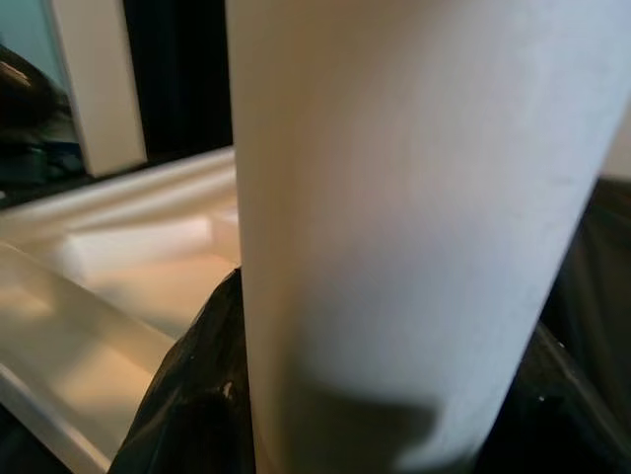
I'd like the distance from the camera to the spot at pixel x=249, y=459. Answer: ~62 millimetres
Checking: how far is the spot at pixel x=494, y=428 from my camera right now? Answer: ~59 millimetres
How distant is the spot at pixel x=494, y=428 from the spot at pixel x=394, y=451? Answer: ~16 millimetres
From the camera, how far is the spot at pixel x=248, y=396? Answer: ~62 millimetres
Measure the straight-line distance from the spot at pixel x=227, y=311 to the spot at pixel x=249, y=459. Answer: ~23 millimetres
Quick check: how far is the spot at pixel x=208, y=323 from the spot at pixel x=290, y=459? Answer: ~25 millimetres
